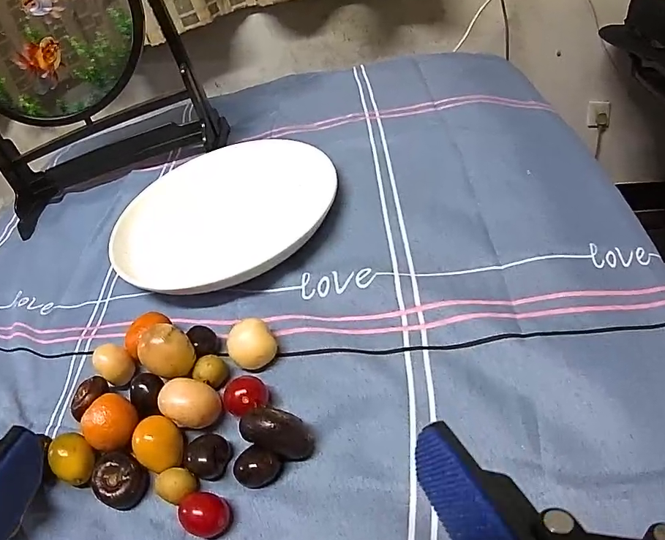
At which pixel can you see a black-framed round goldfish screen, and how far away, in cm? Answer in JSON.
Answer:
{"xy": [50, 33], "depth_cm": 46.7}

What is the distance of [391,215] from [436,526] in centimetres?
27.9

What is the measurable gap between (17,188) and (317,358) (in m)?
0.60

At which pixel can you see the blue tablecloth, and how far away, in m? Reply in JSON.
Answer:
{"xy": [492, 188], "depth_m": 0.418}

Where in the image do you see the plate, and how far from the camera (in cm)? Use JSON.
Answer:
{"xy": [221, 217], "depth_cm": 49.1}

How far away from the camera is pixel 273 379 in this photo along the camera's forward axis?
1.074 ft

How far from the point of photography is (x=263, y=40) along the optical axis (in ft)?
3.66

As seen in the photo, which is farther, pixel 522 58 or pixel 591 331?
pixel 522 58

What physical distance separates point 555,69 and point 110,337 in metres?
1.32

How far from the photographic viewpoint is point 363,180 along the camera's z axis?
474 millimetres

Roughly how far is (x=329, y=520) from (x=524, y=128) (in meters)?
0.46

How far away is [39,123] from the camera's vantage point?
0.55 metres

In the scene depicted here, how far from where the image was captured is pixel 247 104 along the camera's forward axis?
2.316 ft

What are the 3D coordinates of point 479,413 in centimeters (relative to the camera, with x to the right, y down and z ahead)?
(9.8, 8.9, 26.9)

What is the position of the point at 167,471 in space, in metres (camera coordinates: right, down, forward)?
(-0.104, 0.134, 0.261)

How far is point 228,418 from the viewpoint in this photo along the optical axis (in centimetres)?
31.0

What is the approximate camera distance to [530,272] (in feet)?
1.10

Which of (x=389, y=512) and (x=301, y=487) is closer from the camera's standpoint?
(x=389, y=512)

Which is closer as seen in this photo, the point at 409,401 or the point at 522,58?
the point at 409,401

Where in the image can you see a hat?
[657,27]

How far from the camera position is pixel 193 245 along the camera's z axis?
1.518 ft
